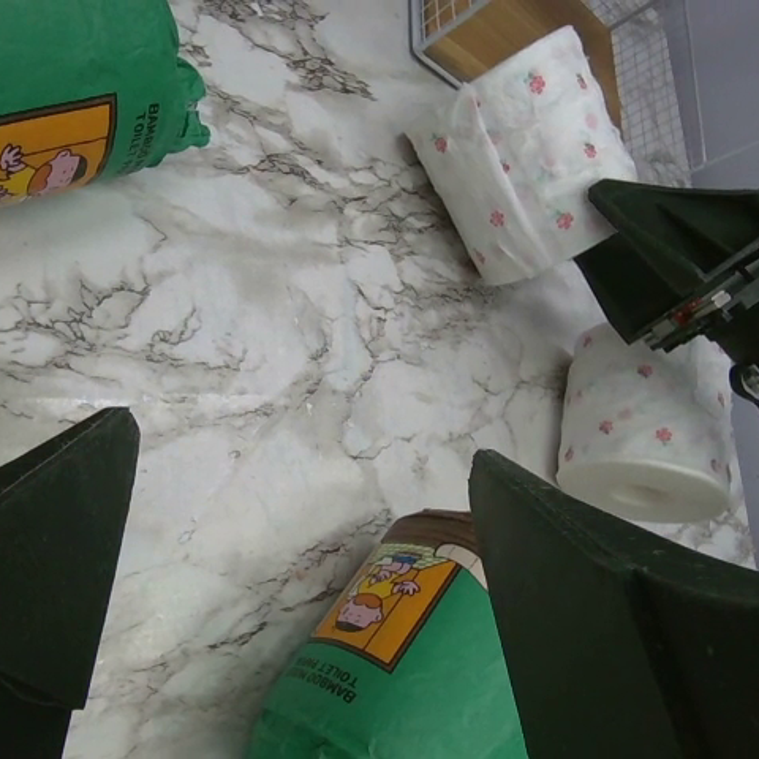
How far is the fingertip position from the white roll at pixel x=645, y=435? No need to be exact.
Roughly 32 centimetres
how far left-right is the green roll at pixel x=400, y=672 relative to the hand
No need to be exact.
Right 4 centimetres
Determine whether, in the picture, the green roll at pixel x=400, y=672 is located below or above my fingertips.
Below
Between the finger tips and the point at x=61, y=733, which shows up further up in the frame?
The finger tips
